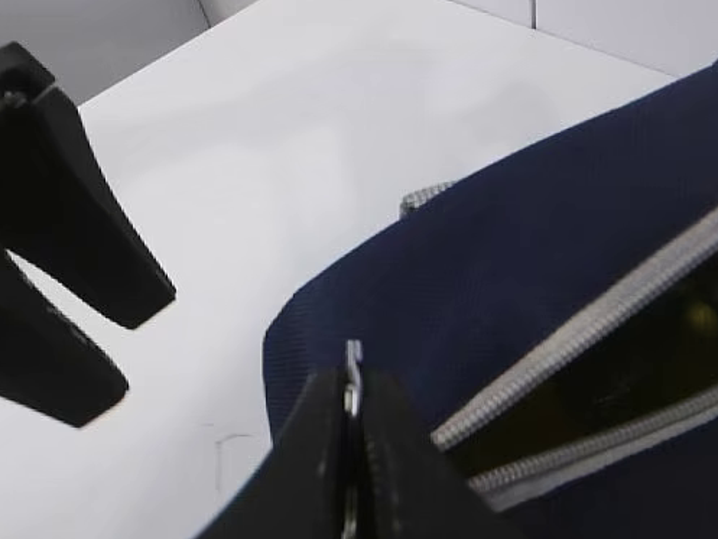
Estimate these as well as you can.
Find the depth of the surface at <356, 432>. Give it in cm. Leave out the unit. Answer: 9.8
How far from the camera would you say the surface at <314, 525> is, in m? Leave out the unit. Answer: 0.074
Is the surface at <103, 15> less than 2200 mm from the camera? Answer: Yes
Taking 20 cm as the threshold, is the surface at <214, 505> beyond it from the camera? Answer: Yes
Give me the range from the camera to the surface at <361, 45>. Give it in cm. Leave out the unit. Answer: 71.2
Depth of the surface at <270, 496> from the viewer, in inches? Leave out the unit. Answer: 3.1
